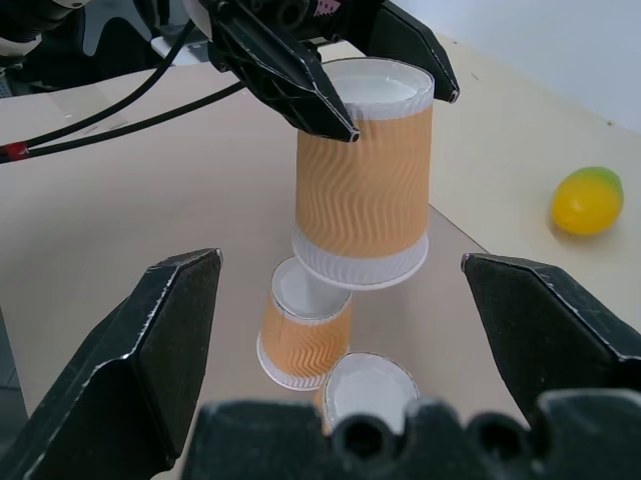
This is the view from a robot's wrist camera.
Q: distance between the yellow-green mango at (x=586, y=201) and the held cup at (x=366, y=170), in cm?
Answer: 35.1 cm
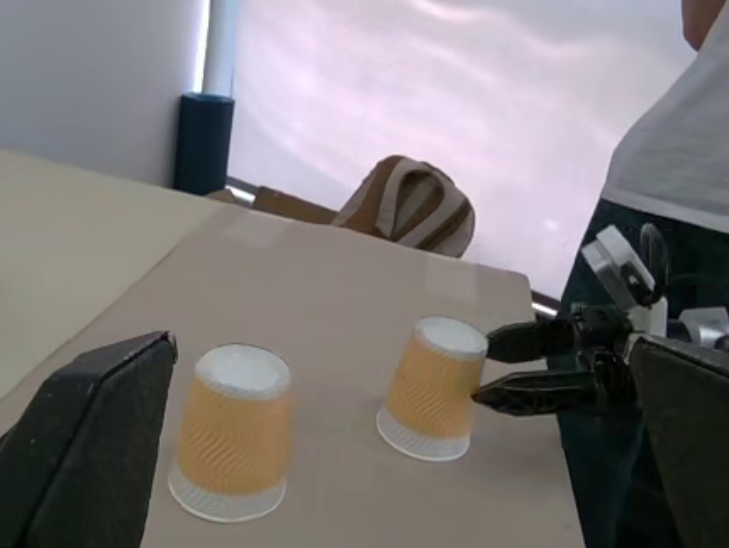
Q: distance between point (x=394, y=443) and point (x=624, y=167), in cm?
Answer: 63.7 cm
